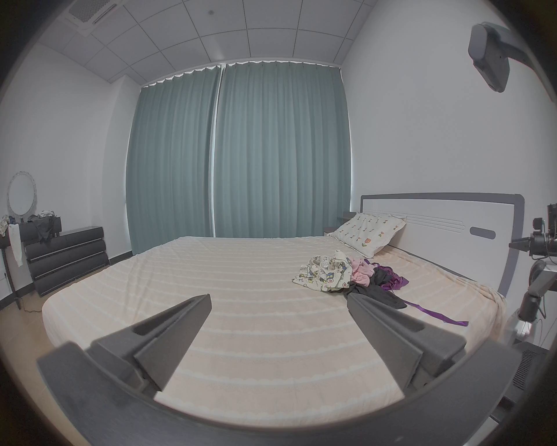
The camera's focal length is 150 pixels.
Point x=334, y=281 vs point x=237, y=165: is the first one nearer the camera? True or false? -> true
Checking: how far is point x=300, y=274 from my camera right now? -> roughly 0.71 m
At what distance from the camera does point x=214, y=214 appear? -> roughly 1.84 m
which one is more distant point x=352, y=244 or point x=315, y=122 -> point x=315, y=122
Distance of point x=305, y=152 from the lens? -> roughly 1.77 m
